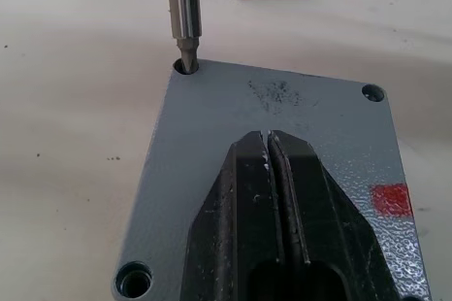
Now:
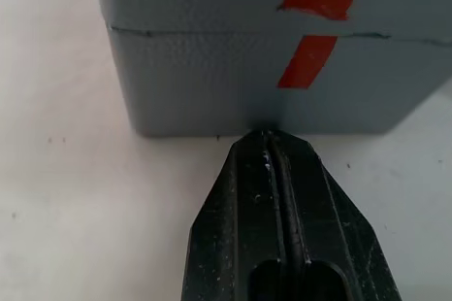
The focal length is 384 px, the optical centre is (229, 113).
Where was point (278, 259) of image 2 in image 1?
on the gripper
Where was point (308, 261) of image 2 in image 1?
on the gripper
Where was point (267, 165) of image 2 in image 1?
on the gripper
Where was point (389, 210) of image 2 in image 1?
out of view
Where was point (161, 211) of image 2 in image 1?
out of view
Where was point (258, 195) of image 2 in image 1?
on the gripper
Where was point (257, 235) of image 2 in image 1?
on the gripper
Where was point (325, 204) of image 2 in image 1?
on the gripper
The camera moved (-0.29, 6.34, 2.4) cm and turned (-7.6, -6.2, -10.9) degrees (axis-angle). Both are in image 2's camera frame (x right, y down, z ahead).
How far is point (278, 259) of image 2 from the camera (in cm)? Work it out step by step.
Match in image 1: it moves with the camera, so can't triangulate
Estimated depth ≈ 5.7 cm
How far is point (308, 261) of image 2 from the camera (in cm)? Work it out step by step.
Match in image 1: it moves with the camera, so can't triangulate
Estimated depth ≈ 5.6 cm
